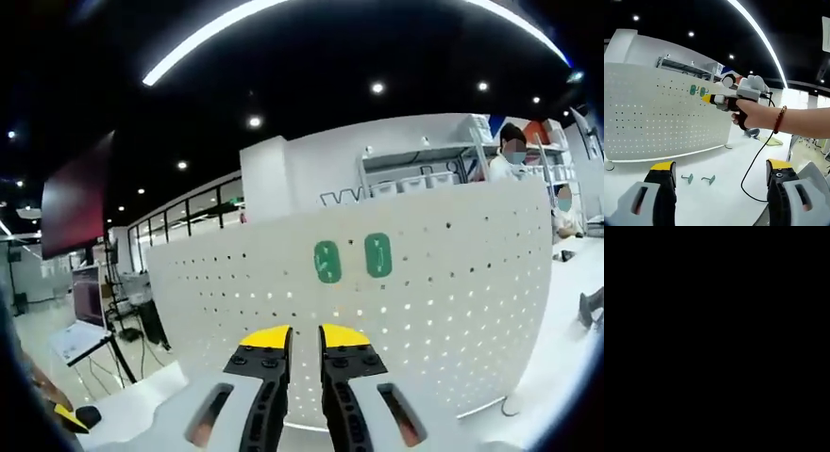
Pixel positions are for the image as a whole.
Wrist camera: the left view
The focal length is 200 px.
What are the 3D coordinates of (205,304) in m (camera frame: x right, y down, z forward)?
(-0.155, 0.110, 0.268)

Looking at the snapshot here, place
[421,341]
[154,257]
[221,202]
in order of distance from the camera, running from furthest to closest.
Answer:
[221,202], [154,257], [421,341]

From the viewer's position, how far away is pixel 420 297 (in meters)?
0.173

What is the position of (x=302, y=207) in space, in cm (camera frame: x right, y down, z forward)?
(-4.2, -35.9, 278.2)

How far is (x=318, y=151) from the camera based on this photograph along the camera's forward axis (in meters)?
2.698

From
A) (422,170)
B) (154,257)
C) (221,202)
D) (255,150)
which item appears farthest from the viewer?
(221,202)

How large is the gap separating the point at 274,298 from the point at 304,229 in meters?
0.090

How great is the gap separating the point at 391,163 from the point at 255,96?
6.352 feet

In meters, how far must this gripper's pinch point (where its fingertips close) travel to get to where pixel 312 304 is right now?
0.086

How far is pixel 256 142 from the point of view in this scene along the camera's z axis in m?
3.100

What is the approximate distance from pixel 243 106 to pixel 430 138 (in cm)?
265.5

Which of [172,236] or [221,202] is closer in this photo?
[221,202]

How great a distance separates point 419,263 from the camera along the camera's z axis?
0.173 meters

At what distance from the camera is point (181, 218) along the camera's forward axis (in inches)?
163.09

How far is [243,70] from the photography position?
160.1 cm

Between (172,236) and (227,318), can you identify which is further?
(172,236)

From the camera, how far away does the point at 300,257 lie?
0.212 m

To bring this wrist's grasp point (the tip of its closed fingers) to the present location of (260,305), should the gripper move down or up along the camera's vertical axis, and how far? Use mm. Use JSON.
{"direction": "down", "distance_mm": 34}

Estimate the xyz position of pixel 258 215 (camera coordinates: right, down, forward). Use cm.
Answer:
(-63.6, -23.5, 268.0)

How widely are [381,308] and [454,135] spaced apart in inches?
125.19

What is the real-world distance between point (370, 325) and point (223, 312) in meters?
0.199

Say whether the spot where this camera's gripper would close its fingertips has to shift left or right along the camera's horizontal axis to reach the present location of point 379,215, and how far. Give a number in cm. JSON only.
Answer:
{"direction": "right", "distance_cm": 6.0}

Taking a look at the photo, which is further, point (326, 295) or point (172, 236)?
point (172, 236)

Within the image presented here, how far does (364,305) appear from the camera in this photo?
0.631 feet

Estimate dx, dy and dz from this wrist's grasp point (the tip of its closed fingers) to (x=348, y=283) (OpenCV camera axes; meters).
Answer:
(0.033, -0.004, 0.069)

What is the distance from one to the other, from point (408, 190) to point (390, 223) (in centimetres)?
195.6

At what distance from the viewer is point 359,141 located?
2.511 metres
